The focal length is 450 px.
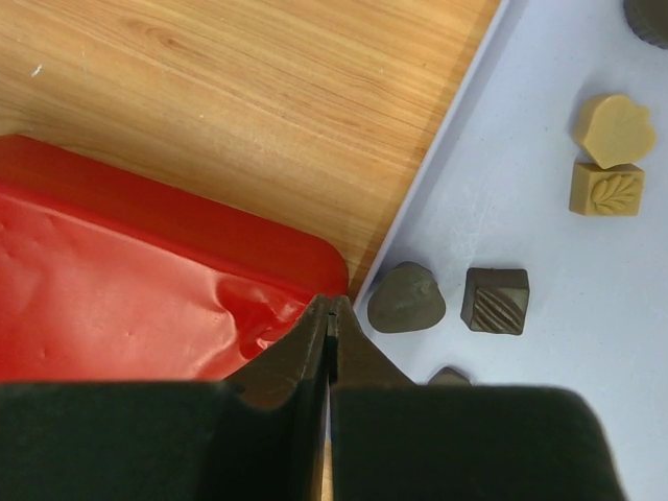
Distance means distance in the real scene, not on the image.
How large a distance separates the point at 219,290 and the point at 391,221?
0.085m

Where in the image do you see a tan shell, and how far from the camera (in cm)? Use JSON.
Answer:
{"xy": [616, 129], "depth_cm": 16.1}

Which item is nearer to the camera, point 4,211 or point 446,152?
point 4,211

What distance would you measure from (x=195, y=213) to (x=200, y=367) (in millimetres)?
60

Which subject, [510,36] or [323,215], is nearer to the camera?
[510,36]

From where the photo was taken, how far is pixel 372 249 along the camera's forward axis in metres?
0.208

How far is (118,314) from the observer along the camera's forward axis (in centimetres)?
15.6

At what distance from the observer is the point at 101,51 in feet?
0.635

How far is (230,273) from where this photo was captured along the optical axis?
5.88 inches

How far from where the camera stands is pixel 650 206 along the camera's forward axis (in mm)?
184

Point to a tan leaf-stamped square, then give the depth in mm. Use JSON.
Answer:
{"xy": [606, 188], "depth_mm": 170}

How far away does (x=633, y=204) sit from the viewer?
0.172 m

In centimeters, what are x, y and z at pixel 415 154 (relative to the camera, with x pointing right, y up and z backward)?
(3.5, 4.1, -19.2)

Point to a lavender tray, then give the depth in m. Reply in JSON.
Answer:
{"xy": [642, 314], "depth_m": 0.200}

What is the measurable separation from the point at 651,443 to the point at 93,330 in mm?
262

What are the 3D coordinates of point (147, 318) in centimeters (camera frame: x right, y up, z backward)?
(-6.4, -2.3, -15.6)

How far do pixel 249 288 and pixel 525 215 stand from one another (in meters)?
0.122

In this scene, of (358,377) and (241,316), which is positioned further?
(241,316)

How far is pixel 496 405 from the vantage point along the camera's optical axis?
3.2cm

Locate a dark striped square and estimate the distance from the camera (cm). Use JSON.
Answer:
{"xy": [496, 301], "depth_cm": 19.0}

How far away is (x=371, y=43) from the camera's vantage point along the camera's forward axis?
0.179m
